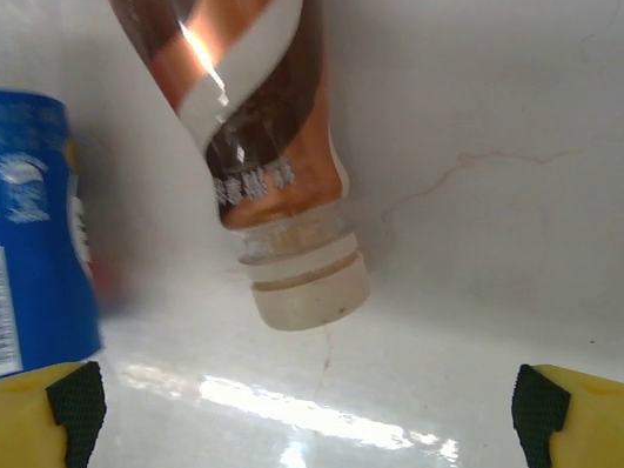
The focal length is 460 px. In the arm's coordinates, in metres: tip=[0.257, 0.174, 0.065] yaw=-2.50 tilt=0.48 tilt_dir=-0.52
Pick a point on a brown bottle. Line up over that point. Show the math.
Brown bottle: pixel (220, 15)
Going straight down, the gripper lands at: (342, 325)
Gap right in the image ~ -0.020 m
Gap up in the image ~ 0.076 m
Image right, in the arm's axes = (cos(yaw), sin(yaw)) = (cos(-2.50), sin(-2.50)) = (-0.801, -0.598)
Image up, in the arm's axes = (-sin(yaw), cos(yaw)) = (0.598, -0.801)
Move = gap right * image right + gap up * image up = -0.020 * (-0.801, -0.598) + 0.076 * (0.598, -0.801) = (0.061, -0.049) m
Target = tip + move = (0.257, 0.174) + (0.061, -0.049) = (0.318, 0.125) m
Length of the move = sqrt(0.061**2 + (-0.049)**2) = 0.078 m
Lined up before the move (within 0.02 m)? 0.078 >= 0.02, so no
